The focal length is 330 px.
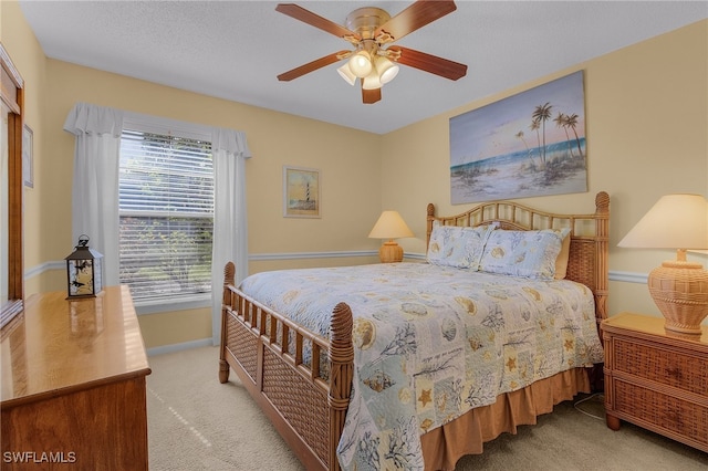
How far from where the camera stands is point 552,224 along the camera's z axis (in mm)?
2910

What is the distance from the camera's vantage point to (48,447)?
73 centimetres

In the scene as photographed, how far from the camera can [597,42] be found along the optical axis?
246cm

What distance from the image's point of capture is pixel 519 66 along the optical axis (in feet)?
9.27

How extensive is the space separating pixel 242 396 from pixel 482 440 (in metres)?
1.66

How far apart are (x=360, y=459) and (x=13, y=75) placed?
2.04 metres

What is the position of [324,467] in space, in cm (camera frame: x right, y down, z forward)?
(-12, 96, 137)

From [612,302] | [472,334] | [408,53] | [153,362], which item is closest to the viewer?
[472,334]

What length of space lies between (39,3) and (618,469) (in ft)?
13.9

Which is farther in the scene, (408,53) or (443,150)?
(443,150)

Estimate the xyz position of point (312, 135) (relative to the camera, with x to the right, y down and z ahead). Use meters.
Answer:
(-0.52, -1.26, 4.18)

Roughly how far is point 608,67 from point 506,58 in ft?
2.54

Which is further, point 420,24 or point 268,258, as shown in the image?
point 268,258

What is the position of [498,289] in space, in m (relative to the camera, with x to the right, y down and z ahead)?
(0.89, 0.33, 2.06)

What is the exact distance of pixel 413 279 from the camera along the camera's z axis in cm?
248

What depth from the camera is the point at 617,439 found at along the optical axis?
1.94m

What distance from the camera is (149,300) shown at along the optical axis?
126 inches

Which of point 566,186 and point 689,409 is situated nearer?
point 689,409

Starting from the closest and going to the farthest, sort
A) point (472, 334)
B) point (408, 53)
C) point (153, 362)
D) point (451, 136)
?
point (472, 334)
point (408, 53)
point (153, 362)
point (451, 136)

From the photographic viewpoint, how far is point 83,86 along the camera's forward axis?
2877mm

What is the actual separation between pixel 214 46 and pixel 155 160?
132cm

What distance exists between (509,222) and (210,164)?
3.08m

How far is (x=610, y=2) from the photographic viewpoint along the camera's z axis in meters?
2.04
